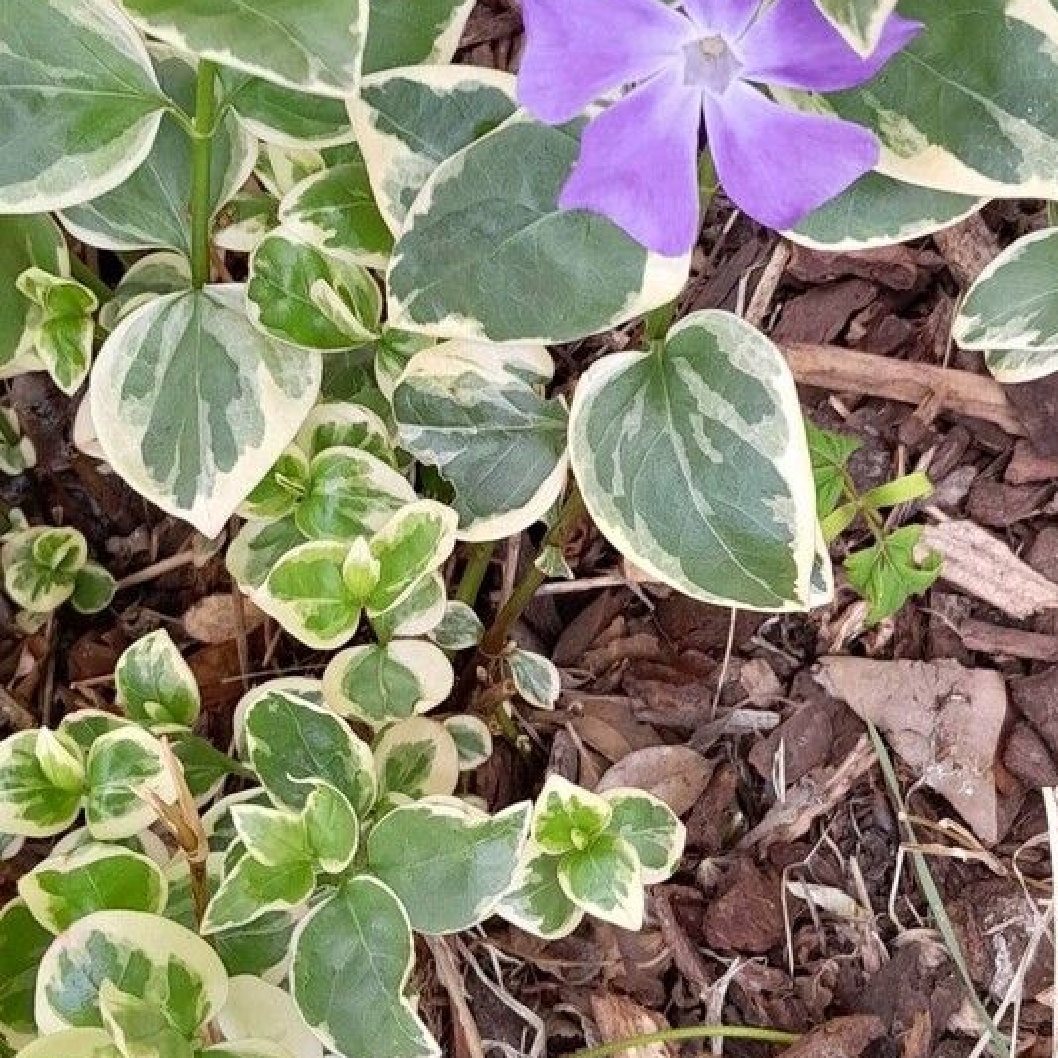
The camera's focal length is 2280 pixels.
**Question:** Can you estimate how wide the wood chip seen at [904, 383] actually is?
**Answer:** 6 millimeters

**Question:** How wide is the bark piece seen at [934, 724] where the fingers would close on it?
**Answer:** 18 millimeters

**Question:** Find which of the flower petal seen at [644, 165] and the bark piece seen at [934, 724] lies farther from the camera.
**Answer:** The bark piece

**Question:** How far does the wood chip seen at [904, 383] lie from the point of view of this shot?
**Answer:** 346 millimeters

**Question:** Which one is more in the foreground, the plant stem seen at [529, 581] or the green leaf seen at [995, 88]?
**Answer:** The green leaf

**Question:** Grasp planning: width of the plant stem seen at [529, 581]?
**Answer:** 3 millimeters

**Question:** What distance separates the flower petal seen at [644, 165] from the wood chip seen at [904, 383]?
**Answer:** 110 millimeters

